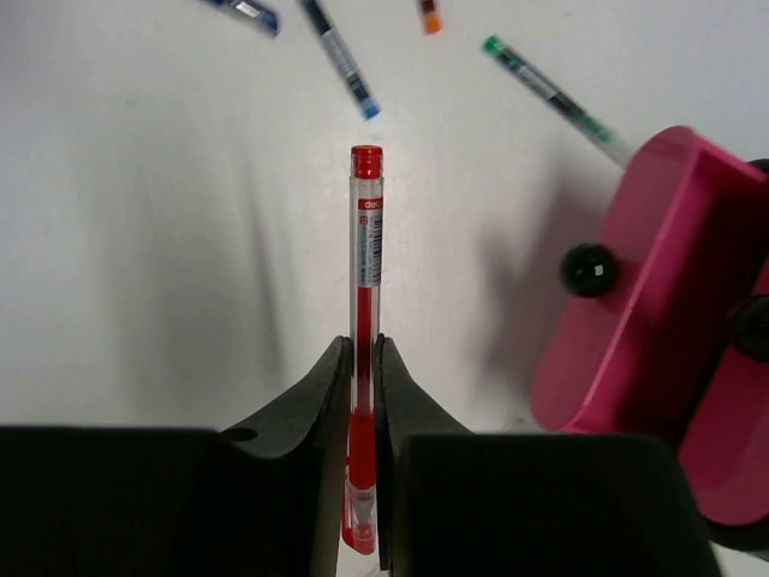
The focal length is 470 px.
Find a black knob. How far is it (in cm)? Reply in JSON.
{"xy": [589, 265], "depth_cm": 24.4}
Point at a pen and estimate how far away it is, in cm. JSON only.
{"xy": [332, 42], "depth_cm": 29.6}
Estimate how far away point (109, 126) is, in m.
0.285
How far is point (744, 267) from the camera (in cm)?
27.0
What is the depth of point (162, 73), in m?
0.286
